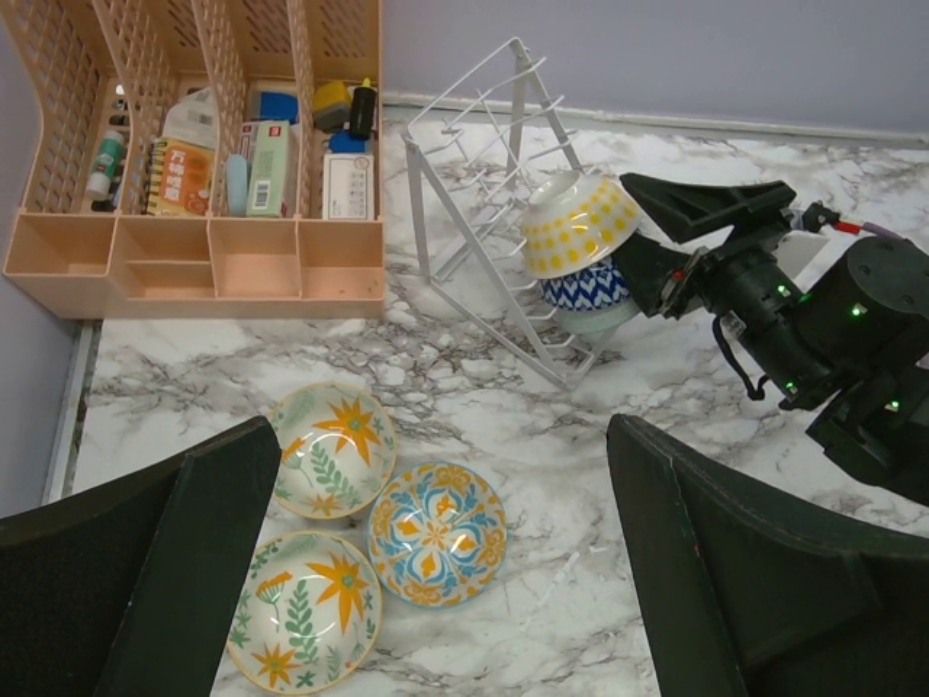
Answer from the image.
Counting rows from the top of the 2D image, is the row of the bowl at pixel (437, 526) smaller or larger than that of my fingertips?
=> larger
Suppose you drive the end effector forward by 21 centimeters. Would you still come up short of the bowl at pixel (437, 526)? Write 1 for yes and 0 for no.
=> 0
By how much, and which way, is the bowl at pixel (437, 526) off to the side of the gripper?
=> left: 2.2 centimeters
